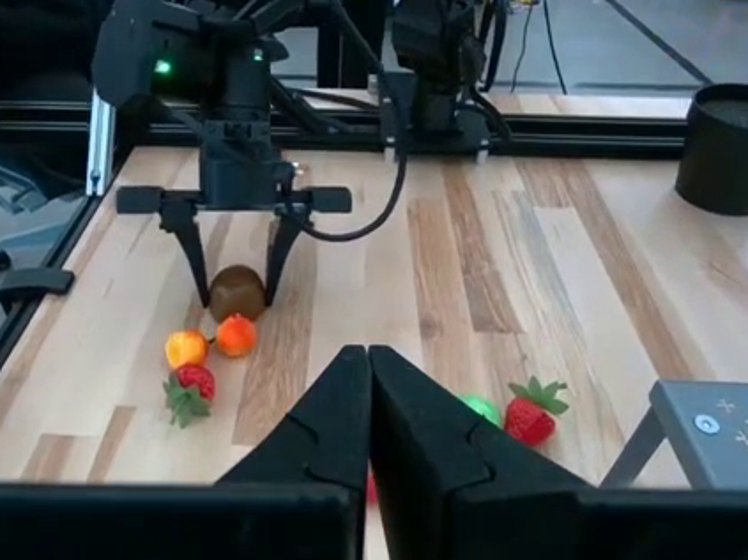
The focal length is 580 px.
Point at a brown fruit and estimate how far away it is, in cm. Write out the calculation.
Pixel: (236, 285)
Edges: (211, 294), (264, 294)
Size in the image = 264 - 211 = 53 px
Actual size ≈ 4.3 cm
Depth = focal length * actual size / size in the image = 580 * 4.3 / 53 = 47.1 cm
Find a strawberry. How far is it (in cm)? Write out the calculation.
Pixel: (534, 407)
Edges: (506, 407), (553, 415)
Size in the image = sqrt((553 - 506)^2 + (415 - 407)^2) = 48 px
Actual size ≈ 2.9 cm
Depth = focal length * actual size / size in the image = 580 * 2.9 / 48 = 35.0 cm
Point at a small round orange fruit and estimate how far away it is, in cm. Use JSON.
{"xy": [184, 347], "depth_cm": 41.5}
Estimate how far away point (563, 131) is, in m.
0.692
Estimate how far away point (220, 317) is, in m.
0.464
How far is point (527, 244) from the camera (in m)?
0.551
